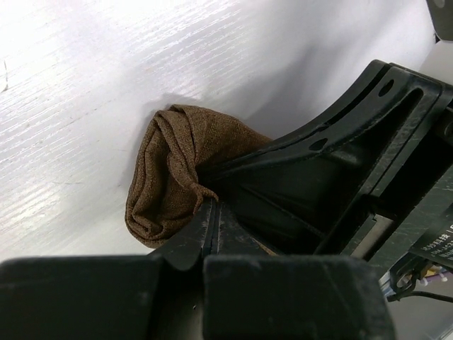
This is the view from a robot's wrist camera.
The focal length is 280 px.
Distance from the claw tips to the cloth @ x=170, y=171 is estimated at 0.031 m.
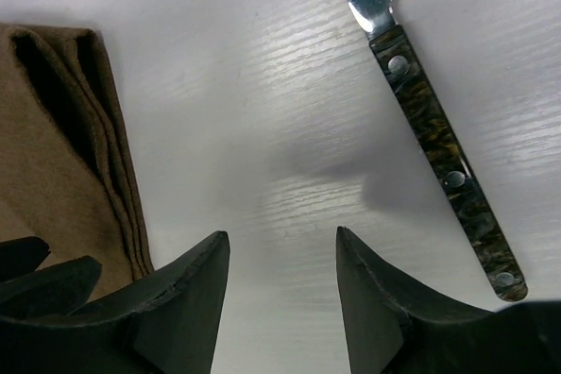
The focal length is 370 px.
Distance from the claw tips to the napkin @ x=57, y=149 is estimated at 0.157 m.
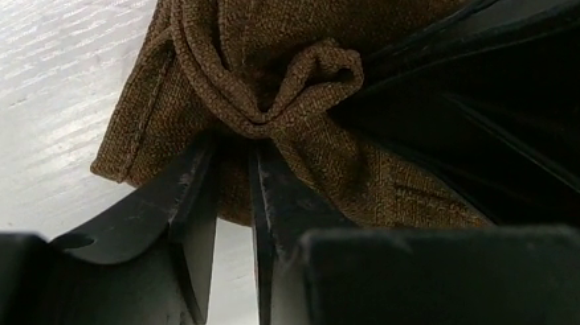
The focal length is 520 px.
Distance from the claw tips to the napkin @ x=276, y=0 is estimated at 0.045 m.
